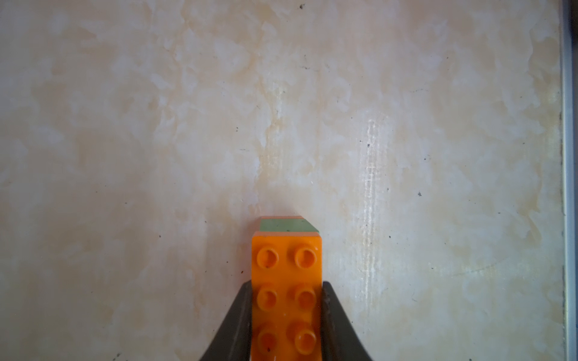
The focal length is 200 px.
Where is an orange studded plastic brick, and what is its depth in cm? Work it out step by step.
Location: (286, 262)
Edges: (253, 295), (320, 295)
Apparent size = 320 - 253 = 67 px
Actual size ~ 2.8 cm
Depth = focal length * actual size / apparent size = 200 * 2.8 / 67 = 8.4 cm
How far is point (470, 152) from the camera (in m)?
0.16
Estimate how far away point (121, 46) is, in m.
0.15
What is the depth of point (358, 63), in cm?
16.0
